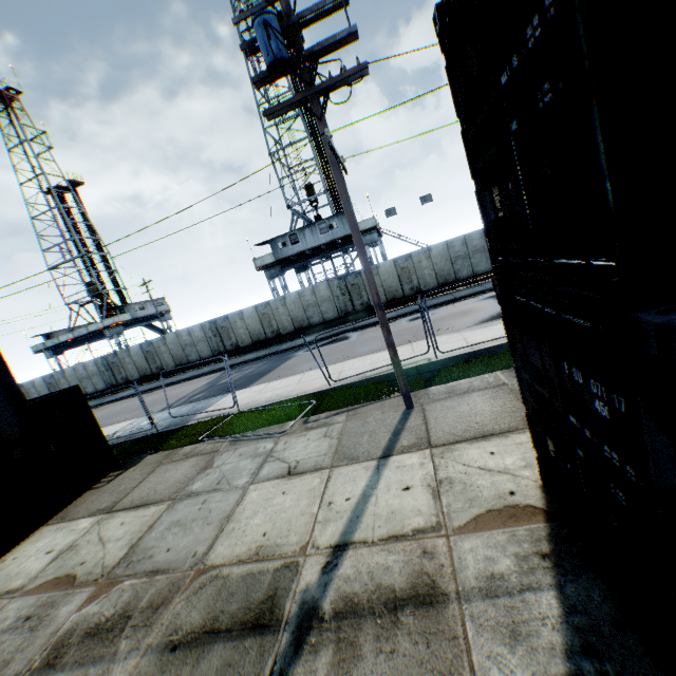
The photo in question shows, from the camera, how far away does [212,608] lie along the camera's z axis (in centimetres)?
457

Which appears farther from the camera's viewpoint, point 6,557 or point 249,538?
point 6,557

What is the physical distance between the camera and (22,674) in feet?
14.9

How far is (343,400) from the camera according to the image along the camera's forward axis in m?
10.4

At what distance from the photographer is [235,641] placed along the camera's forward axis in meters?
4.02

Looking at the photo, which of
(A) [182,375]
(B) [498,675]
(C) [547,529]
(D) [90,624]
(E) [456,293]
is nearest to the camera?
(B) [498,675]

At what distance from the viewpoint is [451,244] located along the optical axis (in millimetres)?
22750

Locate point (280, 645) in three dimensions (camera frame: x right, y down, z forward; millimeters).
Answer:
(-646, 3457, 3795)

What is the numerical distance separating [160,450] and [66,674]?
321 inches

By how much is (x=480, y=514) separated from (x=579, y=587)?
133cm

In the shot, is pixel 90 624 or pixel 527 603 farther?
pixel 90 624

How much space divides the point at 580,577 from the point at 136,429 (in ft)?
53.1

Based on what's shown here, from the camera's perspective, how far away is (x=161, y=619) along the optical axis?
15.4 feet

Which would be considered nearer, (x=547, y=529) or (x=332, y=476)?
(x=547, y=529)

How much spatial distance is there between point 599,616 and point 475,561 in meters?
1.18

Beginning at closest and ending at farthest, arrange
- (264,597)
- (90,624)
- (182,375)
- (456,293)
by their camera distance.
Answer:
(264,597)
(90,624)
(456,293)
(182,375)

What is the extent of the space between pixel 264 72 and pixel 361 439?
8122mm

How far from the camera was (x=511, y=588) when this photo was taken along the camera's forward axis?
3.58 metres

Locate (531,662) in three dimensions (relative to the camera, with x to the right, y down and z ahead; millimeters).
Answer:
(1689, 2830, 2945)

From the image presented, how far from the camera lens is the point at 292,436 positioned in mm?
9039

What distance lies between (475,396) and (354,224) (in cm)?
483

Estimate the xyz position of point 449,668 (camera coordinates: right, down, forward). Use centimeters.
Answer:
(102, 303, 310)

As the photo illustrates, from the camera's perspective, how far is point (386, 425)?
26.1ft
